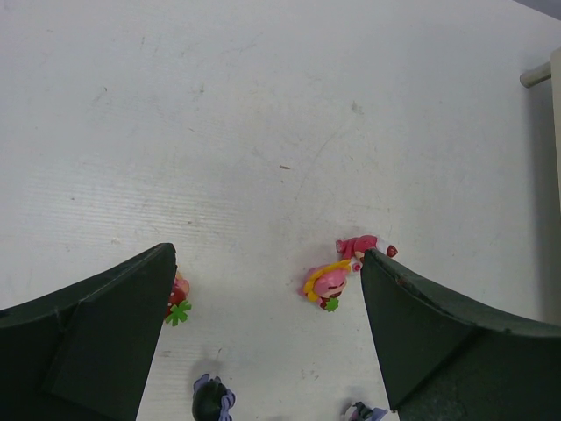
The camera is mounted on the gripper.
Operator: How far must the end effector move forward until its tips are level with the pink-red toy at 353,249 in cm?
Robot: 13
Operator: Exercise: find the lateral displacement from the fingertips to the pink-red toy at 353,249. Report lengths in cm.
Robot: 9 to the right
